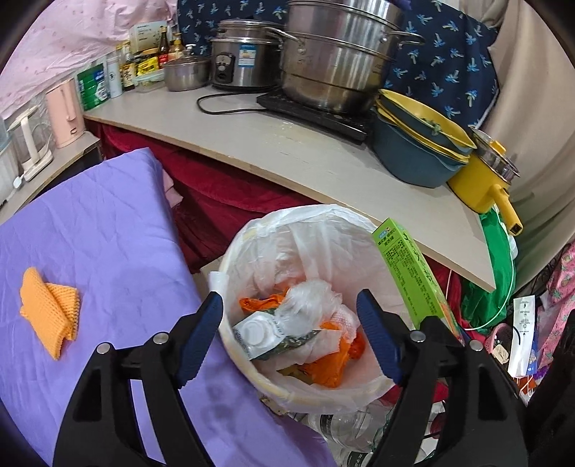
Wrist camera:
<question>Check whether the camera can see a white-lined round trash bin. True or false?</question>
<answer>true</answer>
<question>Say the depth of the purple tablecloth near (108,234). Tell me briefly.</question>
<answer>Roughly 25.1 cm from the viewpoint.</answer>
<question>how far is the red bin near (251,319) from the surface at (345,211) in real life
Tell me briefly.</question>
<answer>I'd need a view that shows the red bin, and this one doesn't.</answer>
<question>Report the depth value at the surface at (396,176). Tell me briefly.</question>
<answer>Close to 39.9 cm.</answer>
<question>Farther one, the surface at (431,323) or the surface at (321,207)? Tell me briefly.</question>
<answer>The surface at (321,207), it's more distant.</answer>
